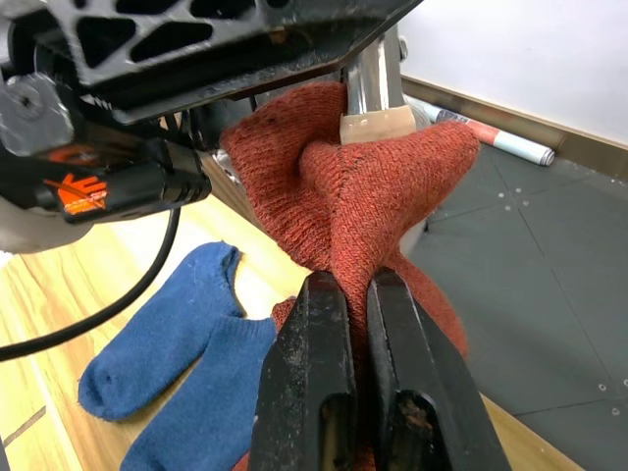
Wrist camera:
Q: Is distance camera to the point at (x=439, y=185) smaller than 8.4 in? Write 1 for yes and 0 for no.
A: 1
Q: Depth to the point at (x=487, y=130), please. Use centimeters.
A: 101.8 cm
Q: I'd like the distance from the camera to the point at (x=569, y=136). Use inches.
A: 36.0 in
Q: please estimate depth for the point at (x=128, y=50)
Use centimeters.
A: 7.6 cm
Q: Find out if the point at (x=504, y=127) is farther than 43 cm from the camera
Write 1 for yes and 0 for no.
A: 1
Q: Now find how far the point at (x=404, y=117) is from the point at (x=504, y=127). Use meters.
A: 1.057 m
